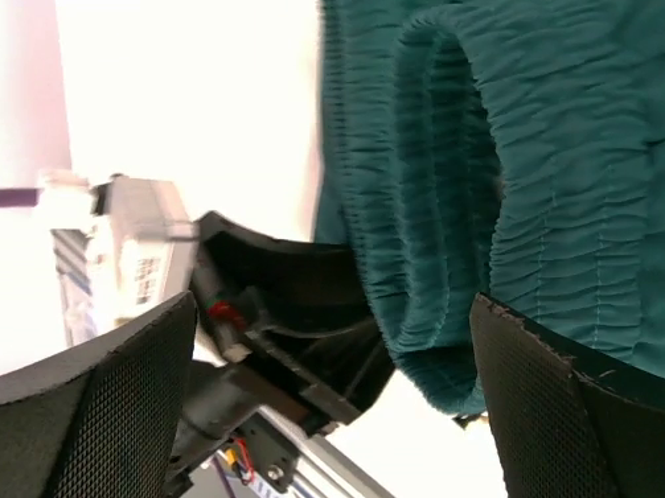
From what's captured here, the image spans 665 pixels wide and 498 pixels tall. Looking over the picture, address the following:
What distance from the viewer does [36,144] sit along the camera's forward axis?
1.740ft

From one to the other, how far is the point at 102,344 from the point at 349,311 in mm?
160

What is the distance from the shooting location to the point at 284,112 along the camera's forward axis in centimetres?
35.1

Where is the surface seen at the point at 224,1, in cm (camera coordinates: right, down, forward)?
(-7.5, -17.2, 34.4)

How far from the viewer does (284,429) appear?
49.8 cm

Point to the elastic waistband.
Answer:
(463, 163)

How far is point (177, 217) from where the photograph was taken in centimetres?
18.2

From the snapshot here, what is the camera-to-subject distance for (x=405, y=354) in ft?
0.77

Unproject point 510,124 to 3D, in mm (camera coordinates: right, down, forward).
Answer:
(61, -43, 170)

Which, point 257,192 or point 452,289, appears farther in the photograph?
point 257,192

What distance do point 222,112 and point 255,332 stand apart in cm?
22.8

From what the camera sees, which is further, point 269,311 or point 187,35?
point 187,35

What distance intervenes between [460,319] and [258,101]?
223mm

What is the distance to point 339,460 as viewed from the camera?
0.47 meters

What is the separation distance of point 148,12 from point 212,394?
0.31 m

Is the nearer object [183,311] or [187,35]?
[183,311]

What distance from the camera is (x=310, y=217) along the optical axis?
0.37 meters

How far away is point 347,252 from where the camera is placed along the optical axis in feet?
0.90
